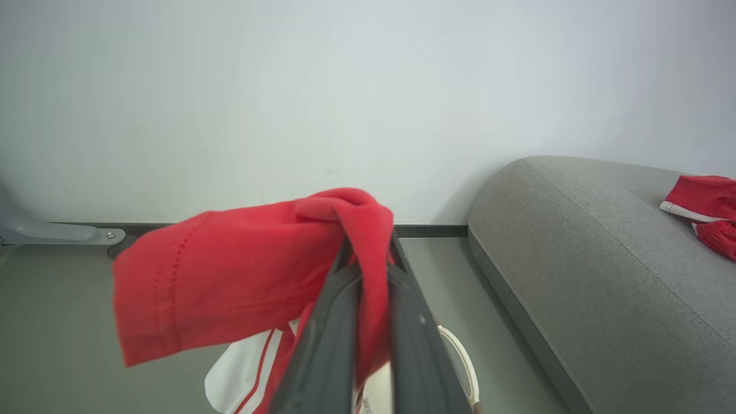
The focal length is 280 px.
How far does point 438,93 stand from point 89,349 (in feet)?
2.496

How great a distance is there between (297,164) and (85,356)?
1.585ft

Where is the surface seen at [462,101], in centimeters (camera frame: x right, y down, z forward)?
(18.9, -24.2, 56.4)

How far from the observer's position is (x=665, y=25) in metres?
0.524

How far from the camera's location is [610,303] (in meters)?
0.416

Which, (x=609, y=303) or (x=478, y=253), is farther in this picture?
(x=478, y=253)

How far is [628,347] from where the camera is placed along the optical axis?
15.26 inches

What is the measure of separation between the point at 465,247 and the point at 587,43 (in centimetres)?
54.4

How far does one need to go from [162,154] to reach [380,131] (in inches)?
16.34

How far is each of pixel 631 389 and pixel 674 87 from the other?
0.721 m

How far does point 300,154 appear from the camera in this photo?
564 mm

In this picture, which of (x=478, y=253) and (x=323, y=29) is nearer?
(x=323, y=29)

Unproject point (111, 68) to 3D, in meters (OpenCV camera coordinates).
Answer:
(-0.395, -0.232, 0.398)

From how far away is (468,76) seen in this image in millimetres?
532

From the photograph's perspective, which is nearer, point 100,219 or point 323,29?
point 323,29

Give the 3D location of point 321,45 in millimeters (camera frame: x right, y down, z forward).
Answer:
(-80, -286, 446)

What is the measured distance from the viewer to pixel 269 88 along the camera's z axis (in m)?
0.472

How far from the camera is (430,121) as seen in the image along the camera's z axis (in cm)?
57.8

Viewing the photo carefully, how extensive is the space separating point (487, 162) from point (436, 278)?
0.317 meters

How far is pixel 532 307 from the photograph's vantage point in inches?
21.23

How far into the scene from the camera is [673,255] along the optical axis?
0.397m
